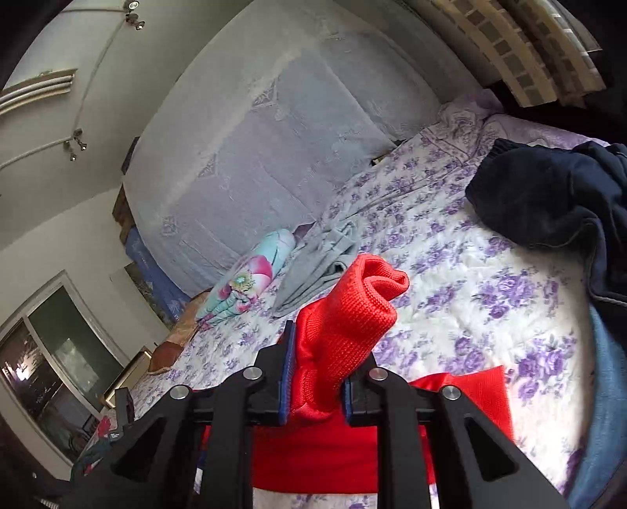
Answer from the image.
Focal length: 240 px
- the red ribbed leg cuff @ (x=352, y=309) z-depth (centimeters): 7.3
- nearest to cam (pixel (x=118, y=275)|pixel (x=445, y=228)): pixel (x=445, y=228)
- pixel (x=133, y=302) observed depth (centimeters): 165.4
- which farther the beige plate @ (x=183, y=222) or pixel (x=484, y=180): Not in this picture.
